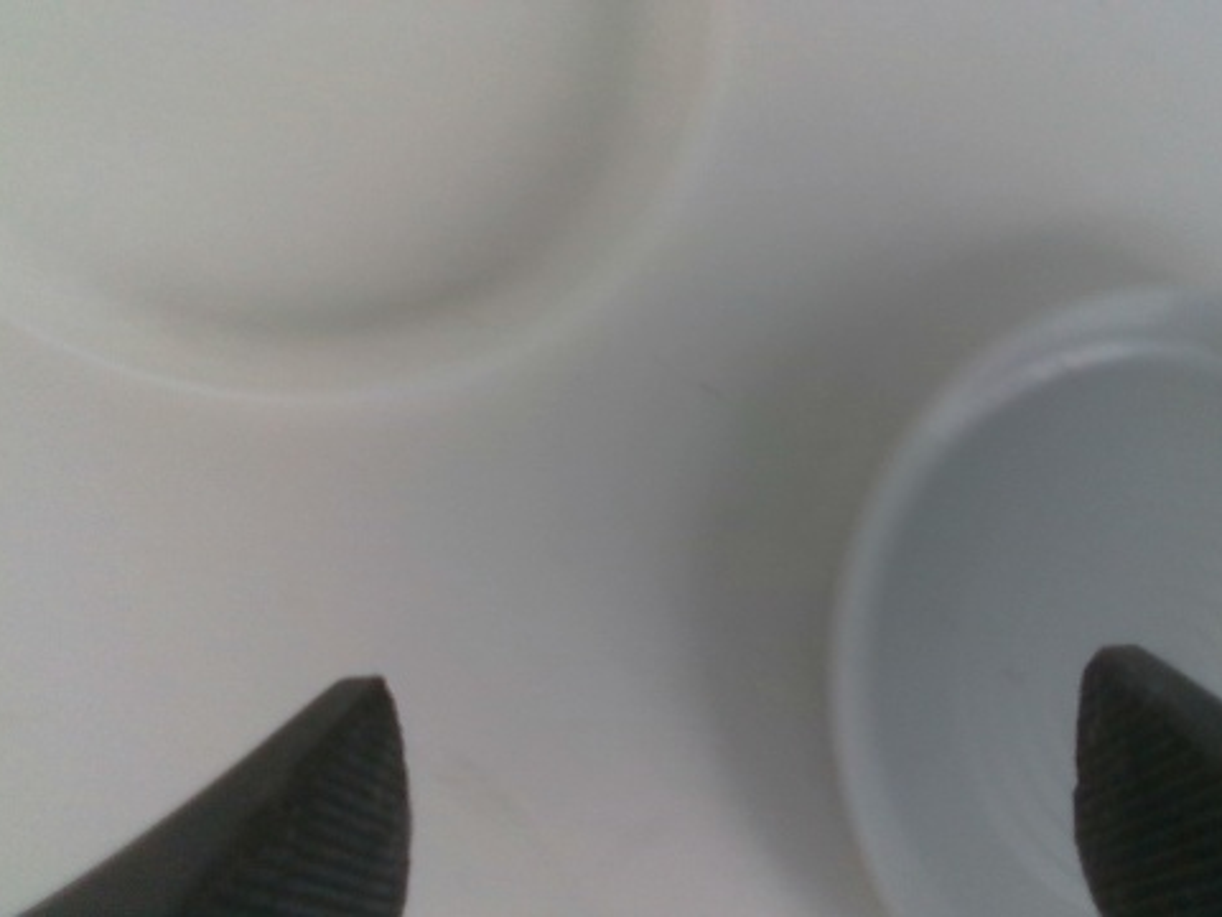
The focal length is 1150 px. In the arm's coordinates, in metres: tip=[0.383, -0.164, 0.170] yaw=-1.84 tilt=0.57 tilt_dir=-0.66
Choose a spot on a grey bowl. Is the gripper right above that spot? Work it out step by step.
Grey bowl: at (1174, 587)
Spot straight below the gripper: (601, 685)
Error right in the image ≈ 0.139 m
Error up in the image ≈ 0.016 m
Image right, in the arm's axes = (cos(yaw), sin(yaw)) = (cos(-1.84), sin(-1.84)) = (-0.266, -0.964)
Image up, in the arm's axes = (-sin(yaw), cos(yaw)) = (0.964, -0.266)
Move = error right * image right + error up * image up = 0.139 * (-0.266, -0.964) + 0.016 * (0.964, -0.266) = (-0.022, -0.138) m
New position = tip + move = (0.383, -0.164) + (-0.022, -0.138) = (0.361, -0.302) m
Length of the move = sqrt((-0.022)^2 + (-0.138)^2) = 0.140 m
Lined up (within 0.02 m)? 0.140 >= 0.02, so no
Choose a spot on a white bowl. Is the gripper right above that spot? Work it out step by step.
White bowl: at (283, 177)
Spot straight below the gripper: (601, 685)
Error right in the image ≈ -0.064 m
Error up in the image ≈ 0.107 m
Image right, in the arm's axes = (cos(yaw), sin(yaw)) = (cos(-1.84), sin(-1.84)) = (-0.266, -0.964)
Image up, in the arm's axes = (-sin(yaw), cos(yaw)) = (0.964, -0.266)
Move = error right * image right + error up * image up = -0.064 * (-0.266, -0.964) + 0.107 * (0.964, -0.266) = (0.120, 0.033) m
New position = tip + move = (0.383, -0.164) + (0.120, 0.033) = (0.503, -0.131) m
Length of the move = sqrt(0.120^2 + 0.033^2) = 0.124 m
Lined up (within 0.02 m)? 0.124 >= 0.02, so no
